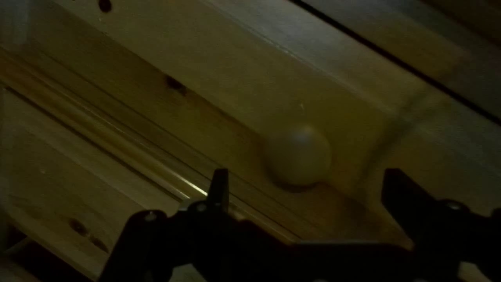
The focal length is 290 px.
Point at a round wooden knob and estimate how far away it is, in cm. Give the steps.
Position in the image: (298, 153)
Edge pixels: (266, 162), (330, 148)
Size in the image = √((330 - 266)² + (162 - 148)²) = 66 px
Physical size ≈ 4.7 cm
Depth = focal length × physical size / size in the image = 290 × 4.7 / 66 = 20.7 cm
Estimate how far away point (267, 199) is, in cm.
22.8
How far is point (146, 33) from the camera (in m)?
0.201
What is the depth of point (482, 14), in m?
0.150
